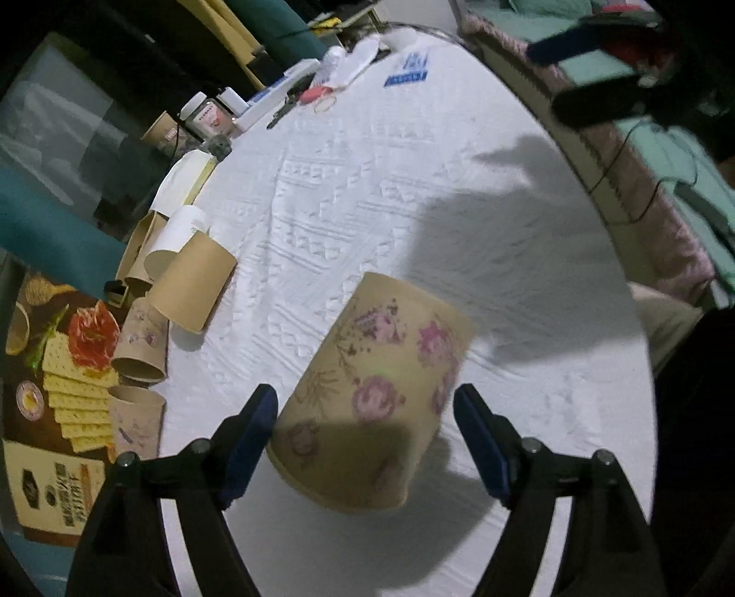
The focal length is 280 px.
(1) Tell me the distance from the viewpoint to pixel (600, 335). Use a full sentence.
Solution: From where the picture was taken, pixel (600, 335) is about 11.2 centimetres away.
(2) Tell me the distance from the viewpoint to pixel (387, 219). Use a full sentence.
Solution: From where the picture was taken, pixel (387, 219) is about 19.3 centimetres away.
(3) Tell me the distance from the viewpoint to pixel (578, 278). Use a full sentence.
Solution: From where the picture was taken, pixel (578, 278) is about 12.6 centimetres away.
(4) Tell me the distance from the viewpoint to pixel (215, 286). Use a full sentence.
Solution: From where the picture was taken, pixel (215, 286) is about 23.1 centimetres away.
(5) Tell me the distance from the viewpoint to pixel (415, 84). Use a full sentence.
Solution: From where the picture was taken, pixel (415, 84) is about 24.0 centimetres away.
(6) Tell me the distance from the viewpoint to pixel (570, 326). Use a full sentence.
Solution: From where the picture was taken, pixel (570, 326) is about 12.2 centimetres away.
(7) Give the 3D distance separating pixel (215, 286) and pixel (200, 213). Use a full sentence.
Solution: A string stretched from pixel (215, 286) to pixel (200, 213) would measure 12.0 centimetres.
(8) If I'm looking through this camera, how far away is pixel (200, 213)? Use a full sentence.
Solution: The range from the camera to pixel (200, 213) is 27.8 centimetres.
